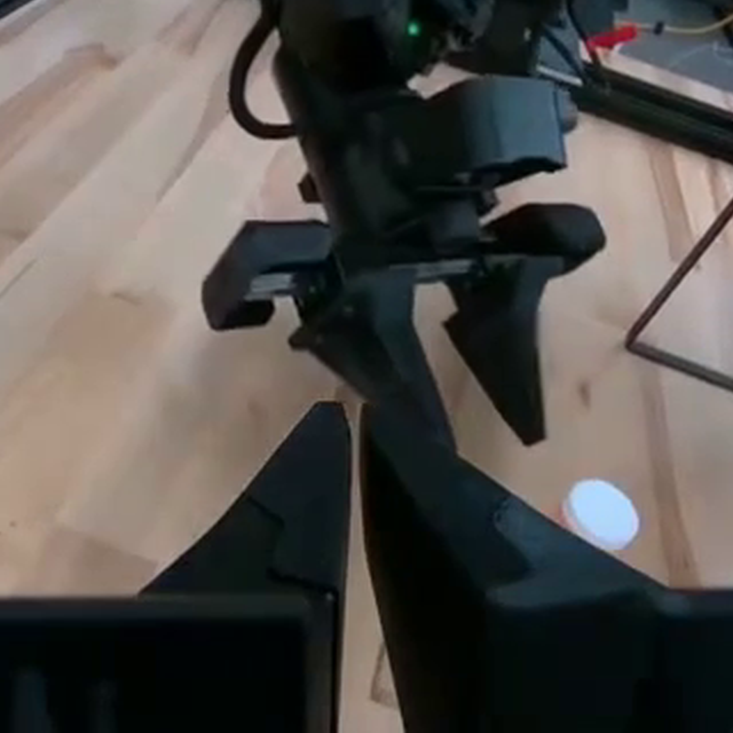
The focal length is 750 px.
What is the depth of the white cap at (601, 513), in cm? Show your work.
Real size ≈ 2.6 cm
Edge pixels: (572, 492), (634, 538)
Size in the image = √((634 - 572)² + (538 - 492)²) = 77 px
Depth = focal length · real size / size in the image = 750 · 2.6 / 77 = 25.3 cm
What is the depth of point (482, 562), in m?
0.063
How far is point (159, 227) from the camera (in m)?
0.422
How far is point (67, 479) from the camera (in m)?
0.297
